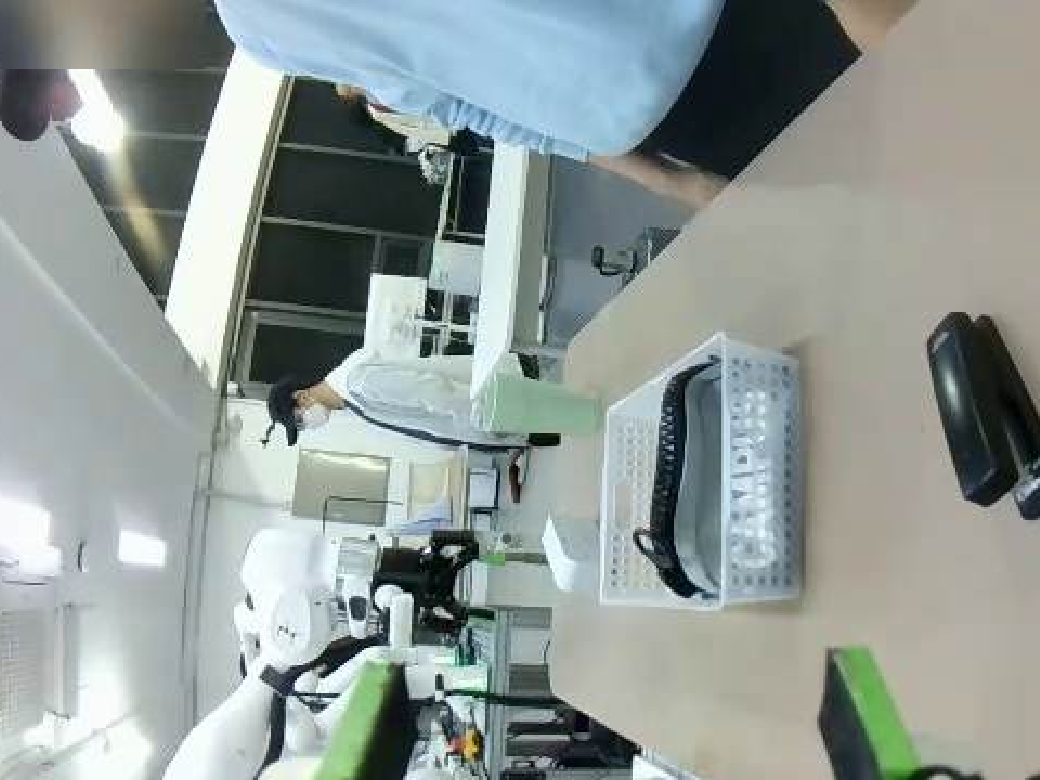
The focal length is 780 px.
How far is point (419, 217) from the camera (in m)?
5.185
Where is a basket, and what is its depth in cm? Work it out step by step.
Position in the image: (763, 492)
Edges: (702, 347), (702, 609)
Size in pixels = 609 - 347 = 262 px
Real size ≈ 21.2 cm
Distance from the camera = focal length · real size / size in pixels = 780 · 21.2 / 262 = 63.1 cm
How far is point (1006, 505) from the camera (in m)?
0.384
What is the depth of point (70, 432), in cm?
275.1
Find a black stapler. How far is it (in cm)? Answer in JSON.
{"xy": [999, 447], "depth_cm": 34.5}
